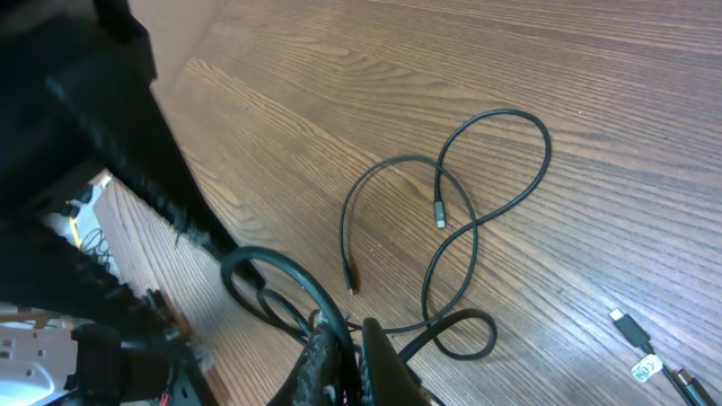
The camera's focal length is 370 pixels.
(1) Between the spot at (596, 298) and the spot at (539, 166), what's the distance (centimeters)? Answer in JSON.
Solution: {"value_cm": 12.6}
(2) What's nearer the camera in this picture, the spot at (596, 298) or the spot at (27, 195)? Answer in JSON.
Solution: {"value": "spot at (27, 195)"}
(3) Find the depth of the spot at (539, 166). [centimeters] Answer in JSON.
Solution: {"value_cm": 34.8}
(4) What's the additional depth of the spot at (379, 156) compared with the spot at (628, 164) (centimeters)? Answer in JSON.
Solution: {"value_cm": 14.5}
